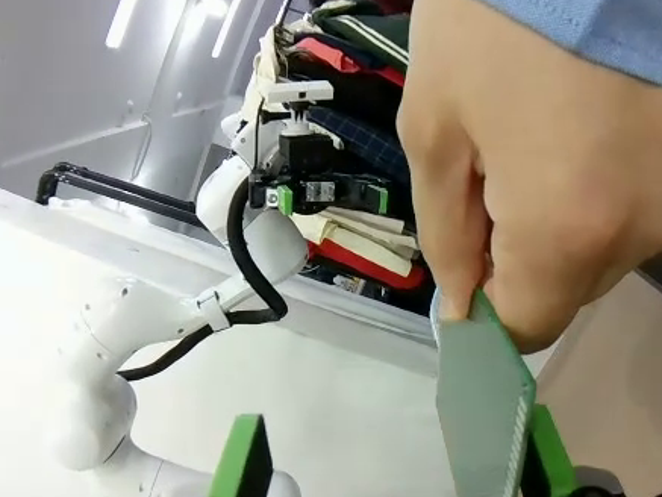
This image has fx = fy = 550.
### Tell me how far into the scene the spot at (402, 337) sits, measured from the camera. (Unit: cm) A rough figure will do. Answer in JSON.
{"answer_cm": 206}

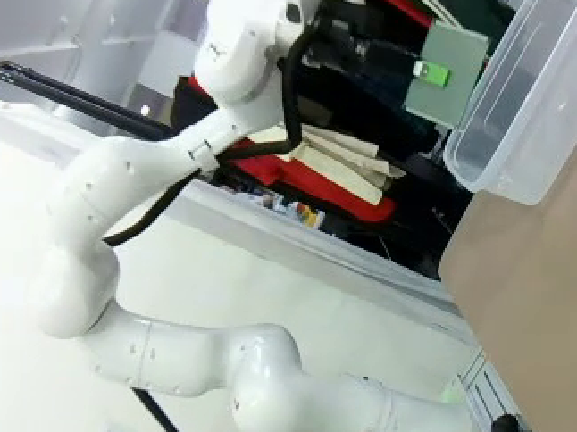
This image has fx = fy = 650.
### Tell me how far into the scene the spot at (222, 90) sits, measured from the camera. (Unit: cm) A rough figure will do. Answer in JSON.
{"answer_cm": 82}

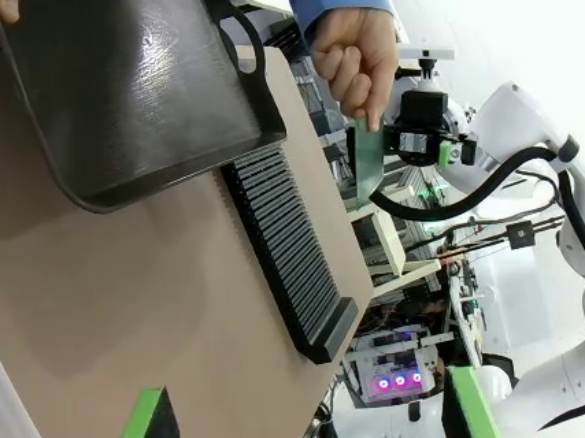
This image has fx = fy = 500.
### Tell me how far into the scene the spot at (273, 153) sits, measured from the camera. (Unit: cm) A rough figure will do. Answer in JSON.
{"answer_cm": 82}

